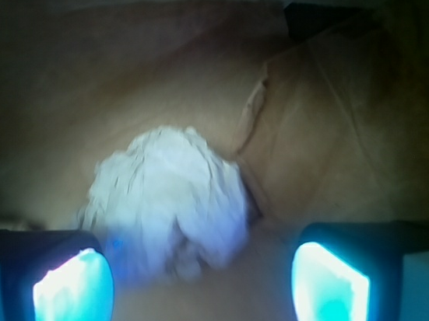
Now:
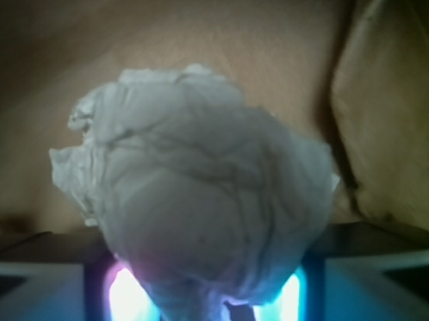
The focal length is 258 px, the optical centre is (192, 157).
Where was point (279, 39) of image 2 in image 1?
[214, 104]
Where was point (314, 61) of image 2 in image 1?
[239, 119]
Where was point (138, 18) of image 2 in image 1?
[115, 93]
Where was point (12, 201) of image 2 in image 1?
[36, 210]
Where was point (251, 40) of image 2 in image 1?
[193, 105]
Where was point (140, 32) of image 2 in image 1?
[117, 102]
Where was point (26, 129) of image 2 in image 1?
[45, 164]
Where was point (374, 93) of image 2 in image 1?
[283, 144]
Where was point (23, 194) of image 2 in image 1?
[43, 206]
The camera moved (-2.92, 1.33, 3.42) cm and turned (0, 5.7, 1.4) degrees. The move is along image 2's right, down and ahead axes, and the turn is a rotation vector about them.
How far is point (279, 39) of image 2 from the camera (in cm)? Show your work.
Match in image 1: (214, 104)
Lens distortion: small
With the camera's turn undone = (214, 104) rotated by (0, -5.7, -1.4) degrees = (187, 104)
Disparity in x = 187 - 279 = -92 px
Pixels from centre = 187 - 192 = -5 px
Depth = (focal length * move right - pixels from centre * move ahead) / disparity = (258 * (-2.92) - (-5) * 3.42) / (-92) = (-753.36 - (-17.1)) / (-92) = -736.26 / (-92) = 8.0 cm
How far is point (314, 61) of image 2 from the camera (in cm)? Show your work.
Match in image 1: (239, 119)
Lens distortion: small
With the camera's turn undone = (239, 119) rotated by (0, -5.7, -1.4) degrees = (212, 119)
Disparity in x = 212 - 314 = -102 px
Pixels from centre = 212 - 192 = 20 px
Depth = (focal length * move right - pixels from centre * move ahead) / disparity = (258 * (-2.92) - 20 * 3.42) / (-102) = (-753.36 - 68.4) / (-102) = -821.76 / (-102) = 8.1 cm
